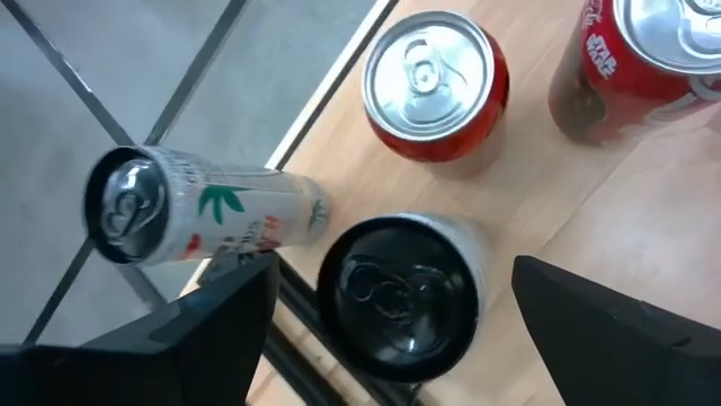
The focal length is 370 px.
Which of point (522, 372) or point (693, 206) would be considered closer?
point (693, 206)

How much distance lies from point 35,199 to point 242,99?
1.384m

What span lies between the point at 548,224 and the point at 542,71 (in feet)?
0.338

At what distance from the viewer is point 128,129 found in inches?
64.88

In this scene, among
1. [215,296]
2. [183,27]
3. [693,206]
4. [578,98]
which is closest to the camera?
[215,296]

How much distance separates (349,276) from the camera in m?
0.126

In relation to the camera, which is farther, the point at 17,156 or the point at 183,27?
the point at 17,156

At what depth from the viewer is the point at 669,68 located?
11.9cm

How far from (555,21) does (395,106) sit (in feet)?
0.553

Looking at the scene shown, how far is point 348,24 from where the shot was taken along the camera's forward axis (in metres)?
1.264

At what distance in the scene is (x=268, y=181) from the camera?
0.223 meters

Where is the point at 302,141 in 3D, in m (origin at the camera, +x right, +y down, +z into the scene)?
(-0.051, -0.055, 0.307)

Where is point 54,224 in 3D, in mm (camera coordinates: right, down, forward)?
(-1568, 94, 1831)

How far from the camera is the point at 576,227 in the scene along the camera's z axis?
0.274 metres

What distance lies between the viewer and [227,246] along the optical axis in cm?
19.5

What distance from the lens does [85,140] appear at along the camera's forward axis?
175.7 cm

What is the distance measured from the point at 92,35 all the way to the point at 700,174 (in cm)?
229.8
